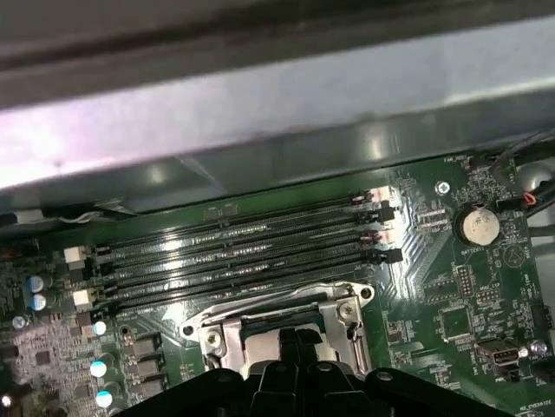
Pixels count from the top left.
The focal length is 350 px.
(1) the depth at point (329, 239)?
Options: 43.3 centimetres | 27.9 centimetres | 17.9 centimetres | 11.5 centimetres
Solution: 17.9 centimetres
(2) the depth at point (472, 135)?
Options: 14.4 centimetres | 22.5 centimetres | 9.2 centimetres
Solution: 14.4 centimetres
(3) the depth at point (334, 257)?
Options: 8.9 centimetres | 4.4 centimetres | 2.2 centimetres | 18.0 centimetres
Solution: 18.0 centimetres
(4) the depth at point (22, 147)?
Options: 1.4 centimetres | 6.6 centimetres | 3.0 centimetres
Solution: 3.0 centimetres
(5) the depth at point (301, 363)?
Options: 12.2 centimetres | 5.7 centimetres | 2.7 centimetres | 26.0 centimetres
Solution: 12.2 centimetres
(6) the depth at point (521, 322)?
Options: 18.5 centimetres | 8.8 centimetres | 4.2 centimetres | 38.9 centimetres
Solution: 18.5 centimetres
